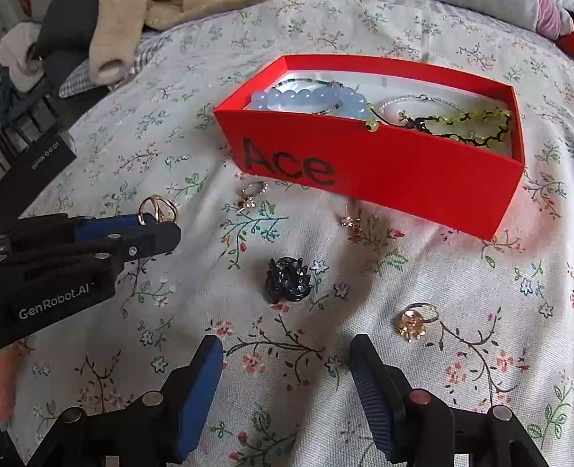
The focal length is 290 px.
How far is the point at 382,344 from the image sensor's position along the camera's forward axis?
0.12m

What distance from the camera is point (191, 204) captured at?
204 millimetres

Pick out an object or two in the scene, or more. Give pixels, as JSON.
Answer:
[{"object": "floral bedspread", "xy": [533, 373]}]

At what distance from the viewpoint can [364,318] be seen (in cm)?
12.4

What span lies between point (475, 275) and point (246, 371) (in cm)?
12.4

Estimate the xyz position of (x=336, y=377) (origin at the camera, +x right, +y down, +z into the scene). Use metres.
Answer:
(0.020, 0.057, 0.105)

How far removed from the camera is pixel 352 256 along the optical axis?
0.16m

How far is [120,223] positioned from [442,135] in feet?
0.63

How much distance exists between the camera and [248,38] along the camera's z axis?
0.44 m

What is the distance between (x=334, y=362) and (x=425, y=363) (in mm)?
41

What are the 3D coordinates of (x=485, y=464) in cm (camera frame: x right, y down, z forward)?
(5.2, 5.7, 4.3)

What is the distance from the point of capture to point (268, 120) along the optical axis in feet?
0.52

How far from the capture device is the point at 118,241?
128 mm

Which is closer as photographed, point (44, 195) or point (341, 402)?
point (341, 402)

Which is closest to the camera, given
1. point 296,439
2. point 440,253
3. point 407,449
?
point 407,449

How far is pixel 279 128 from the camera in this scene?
0.530ft

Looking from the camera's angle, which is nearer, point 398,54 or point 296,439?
point 296,439

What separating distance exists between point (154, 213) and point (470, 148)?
20.8 centimetres
